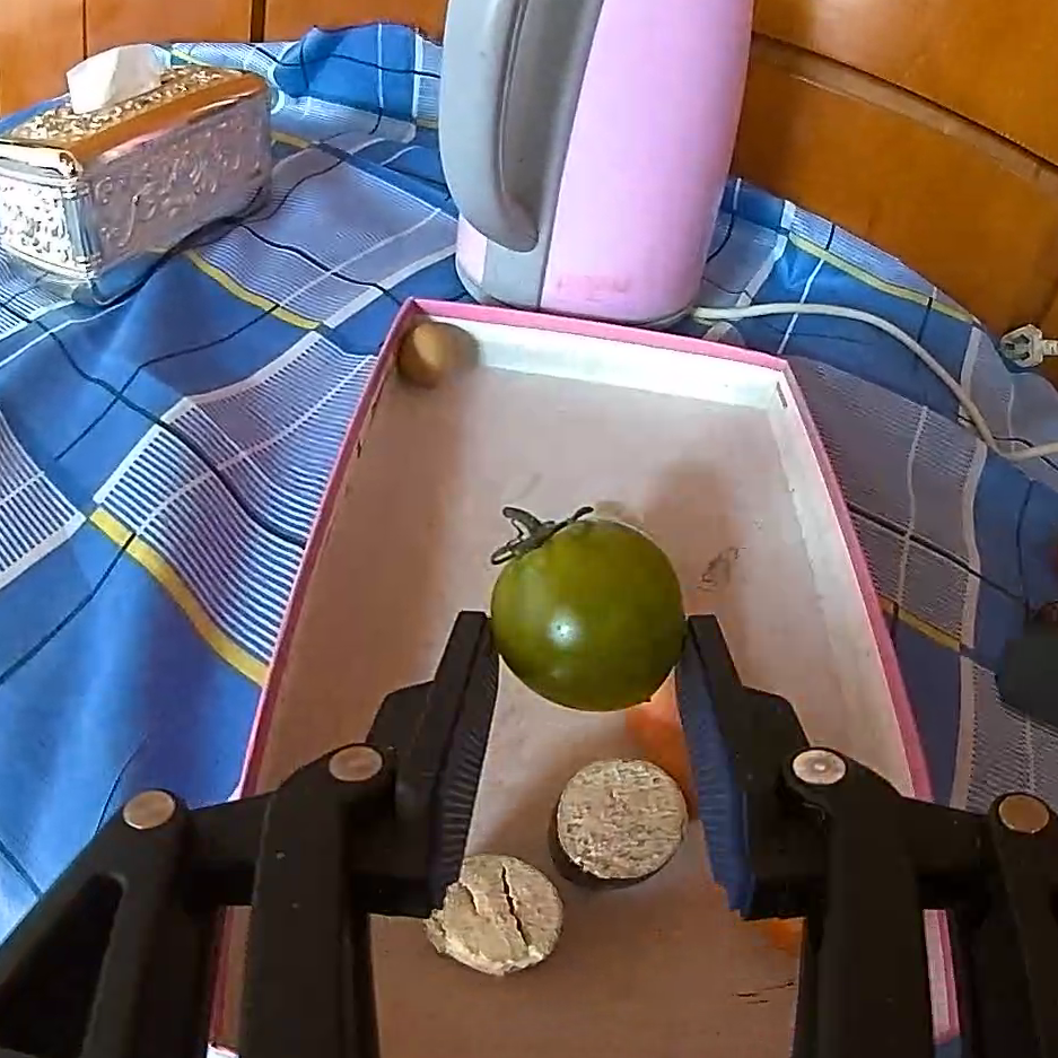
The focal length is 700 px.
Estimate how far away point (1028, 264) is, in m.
0.434
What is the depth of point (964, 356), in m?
0.446
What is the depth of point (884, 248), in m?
0.475
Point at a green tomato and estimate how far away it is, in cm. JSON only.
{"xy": [586, 603], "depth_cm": 10.3}
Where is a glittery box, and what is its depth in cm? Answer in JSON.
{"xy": [96, 195], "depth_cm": 27.8}
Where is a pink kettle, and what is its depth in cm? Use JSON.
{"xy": [599, 17], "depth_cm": 24.9}
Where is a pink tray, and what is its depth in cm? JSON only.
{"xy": [661, 996], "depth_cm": 14.1}
